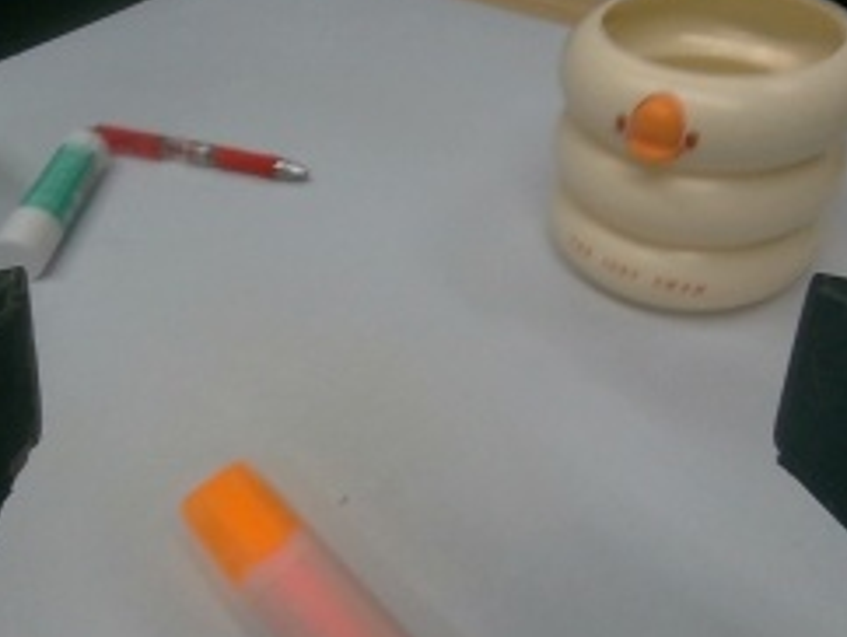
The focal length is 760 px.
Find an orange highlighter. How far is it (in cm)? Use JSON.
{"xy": [316, 610], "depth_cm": 20.9}
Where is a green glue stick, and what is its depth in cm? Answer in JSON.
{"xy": [36, 225], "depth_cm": 35.2}
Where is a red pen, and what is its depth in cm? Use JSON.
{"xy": [131, 141], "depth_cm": 43.0}
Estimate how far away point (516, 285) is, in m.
0.32
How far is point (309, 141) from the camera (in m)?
0.42
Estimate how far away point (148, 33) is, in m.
0.57
